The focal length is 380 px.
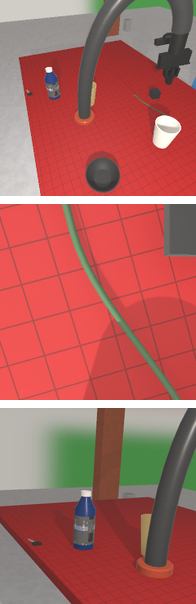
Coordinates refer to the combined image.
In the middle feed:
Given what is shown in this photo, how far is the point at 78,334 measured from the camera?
0.300 meters

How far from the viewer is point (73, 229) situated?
11.36 inches

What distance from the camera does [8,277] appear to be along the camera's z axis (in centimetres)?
30.1

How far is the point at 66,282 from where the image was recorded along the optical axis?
0.976 ft

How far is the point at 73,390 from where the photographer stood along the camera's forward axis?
304mm

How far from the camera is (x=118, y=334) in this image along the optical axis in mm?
298

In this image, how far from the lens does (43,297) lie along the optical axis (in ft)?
0.984
